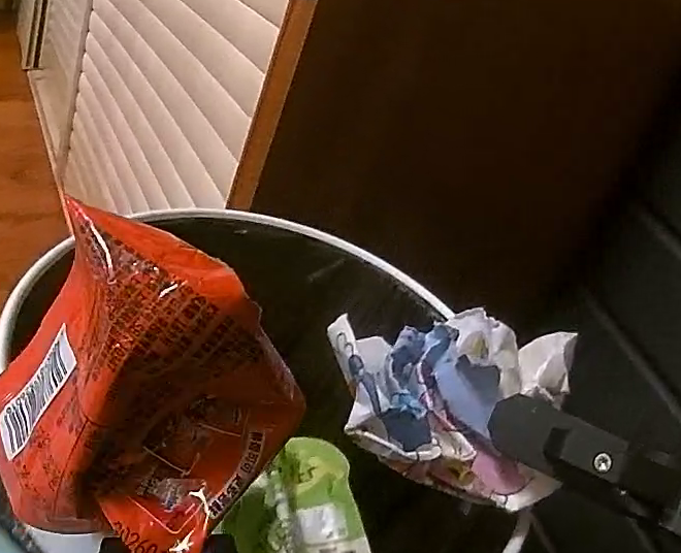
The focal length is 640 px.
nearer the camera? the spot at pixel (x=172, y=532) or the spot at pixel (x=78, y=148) The spot at pixel (x=172, y=532)
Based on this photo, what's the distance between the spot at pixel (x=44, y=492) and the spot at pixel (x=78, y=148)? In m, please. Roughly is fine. About 0.98m
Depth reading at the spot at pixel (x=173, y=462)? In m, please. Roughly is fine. About 0.11m
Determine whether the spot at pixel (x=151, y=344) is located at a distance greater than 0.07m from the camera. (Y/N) Y
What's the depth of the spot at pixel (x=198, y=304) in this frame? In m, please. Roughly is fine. About 0.10m
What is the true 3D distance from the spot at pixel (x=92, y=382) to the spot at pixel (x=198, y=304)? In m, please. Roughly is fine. About 0.02m
